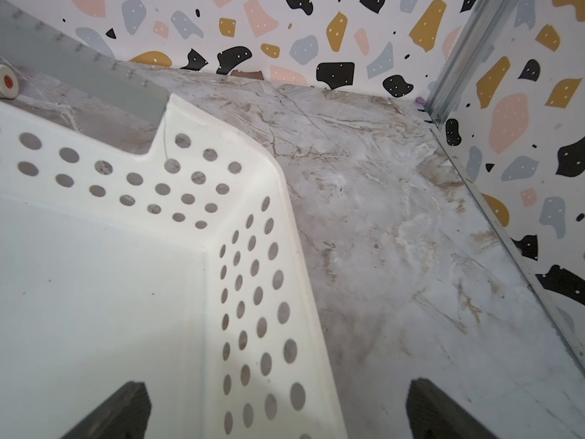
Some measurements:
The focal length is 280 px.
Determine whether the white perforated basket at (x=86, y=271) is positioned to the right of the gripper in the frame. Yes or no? No.
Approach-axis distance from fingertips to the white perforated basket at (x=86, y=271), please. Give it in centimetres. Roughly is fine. 7
